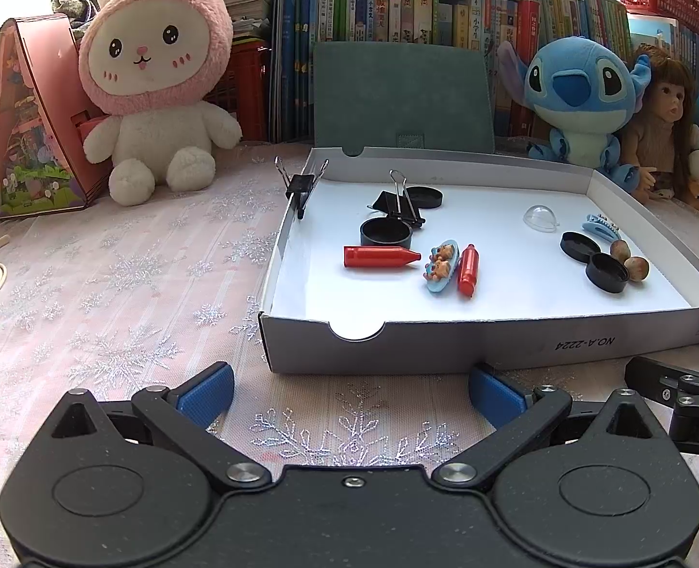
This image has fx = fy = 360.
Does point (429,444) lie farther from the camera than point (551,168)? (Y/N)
N
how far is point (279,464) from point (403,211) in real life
They're about 18 cm apart.
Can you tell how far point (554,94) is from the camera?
About 32 cm.
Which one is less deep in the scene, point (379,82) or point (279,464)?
The closer one is point (279,464).
